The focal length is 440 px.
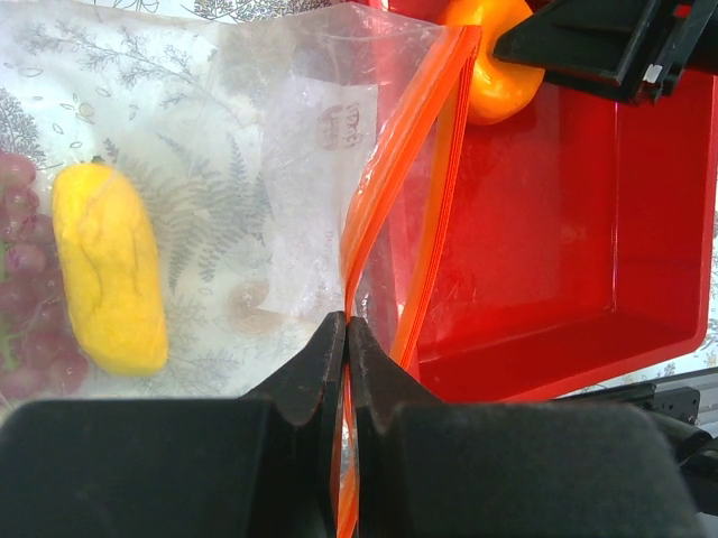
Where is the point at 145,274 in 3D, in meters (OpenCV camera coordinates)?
(-0.114, 0.000, 0.243)

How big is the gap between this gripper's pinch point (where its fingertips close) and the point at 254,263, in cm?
17.0

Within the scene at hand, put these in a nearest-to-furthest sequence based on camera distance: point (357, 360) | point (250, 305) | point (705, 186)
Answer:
point (357, 360) < point (250, 305) < point (705, 186)

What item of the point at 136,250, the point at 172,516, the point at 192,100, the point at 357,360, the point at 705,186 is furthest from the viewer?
the point at 705,186

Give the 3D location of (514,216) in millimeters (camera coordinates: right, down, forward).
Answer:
(138, -47, 369)

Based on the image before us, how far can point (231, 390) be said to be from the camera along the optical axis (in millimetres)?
313

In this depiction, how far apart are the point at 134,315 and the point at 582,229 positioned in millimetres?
372

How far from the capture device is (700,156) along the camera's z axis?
13.70 inches

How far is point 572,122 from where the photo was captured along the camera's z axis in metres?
0.376

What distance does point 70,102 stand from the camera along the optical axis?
252 millimetres

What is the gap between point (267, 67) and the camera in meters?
0.288

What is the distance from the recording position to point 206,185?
28.6 centimetres

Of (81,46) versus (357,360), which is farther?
(81,46)

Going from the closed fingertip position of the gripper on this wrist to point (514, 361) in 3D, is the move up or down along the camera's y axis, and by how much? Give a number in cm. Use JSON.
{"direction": "down", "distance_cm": 5.3}

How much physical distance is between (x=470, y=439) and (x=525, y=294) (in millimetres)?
385

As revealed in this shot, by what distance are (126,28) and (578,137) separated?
355 mm

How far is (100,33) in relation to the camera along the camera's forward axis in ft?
0.828

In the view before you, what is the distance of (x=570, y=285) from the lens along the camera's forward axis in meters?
0.404

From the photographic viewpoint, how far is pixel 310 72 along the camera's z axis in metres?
0.285

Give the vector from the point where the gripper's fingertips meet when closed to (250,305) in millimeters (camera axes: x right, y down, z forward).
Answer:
(-68, 5, 159)

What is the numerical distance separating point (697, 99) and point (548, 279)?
0.591 feet

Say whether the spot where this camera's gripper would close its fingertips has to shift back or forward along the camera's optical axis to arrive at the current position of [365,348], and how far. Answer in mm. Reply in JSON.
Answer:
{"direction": "back", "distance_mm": 41}

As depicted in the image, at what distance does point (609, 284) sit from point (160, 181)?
1.323ft

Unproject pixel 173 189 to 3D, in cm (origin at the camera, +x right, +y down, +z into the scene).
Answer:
(-11.3, -5.3, 27.9)

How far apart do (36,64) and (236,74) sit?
0.110 m

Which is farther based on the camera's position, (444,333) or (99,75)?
(444,333)

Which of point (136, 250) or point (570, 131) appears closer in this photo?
point (136, 250)
